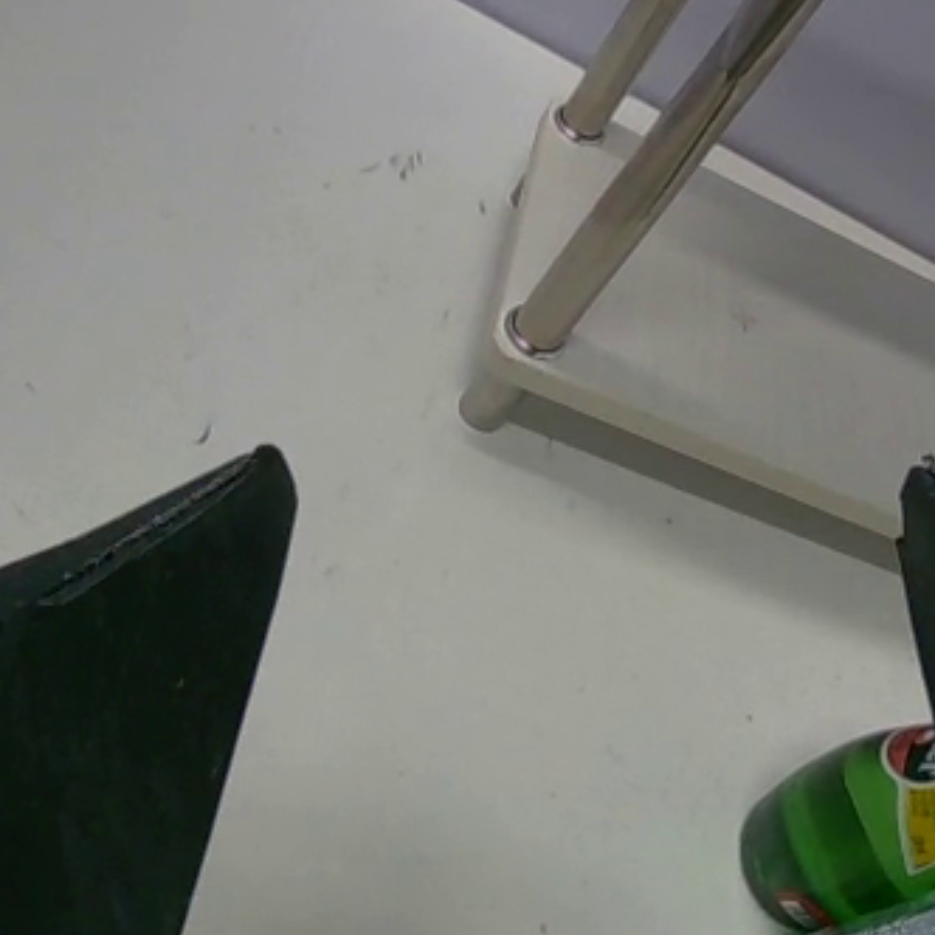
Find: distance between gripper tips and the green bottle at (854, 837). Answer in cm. 33.4 centimeters
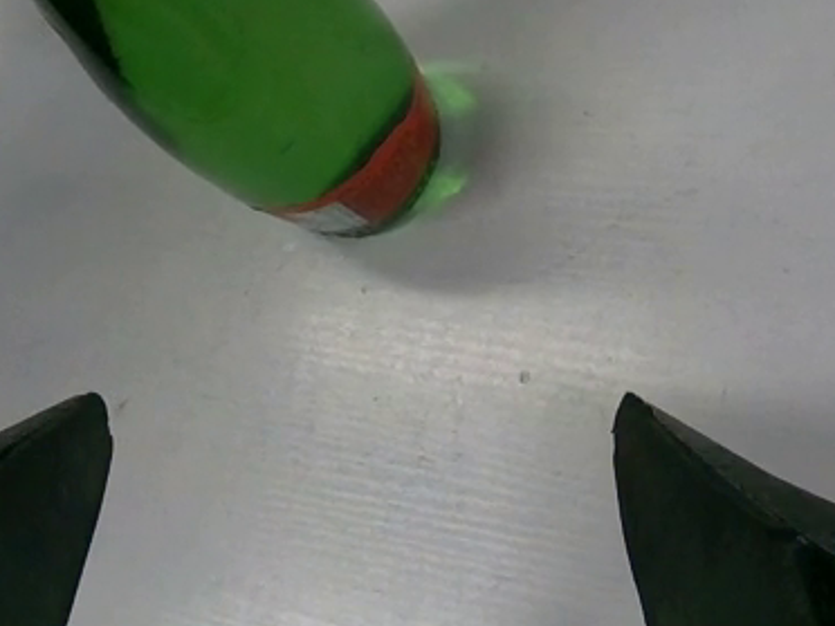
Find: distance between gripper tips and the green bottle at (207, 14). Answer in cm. 9.4 centimeters
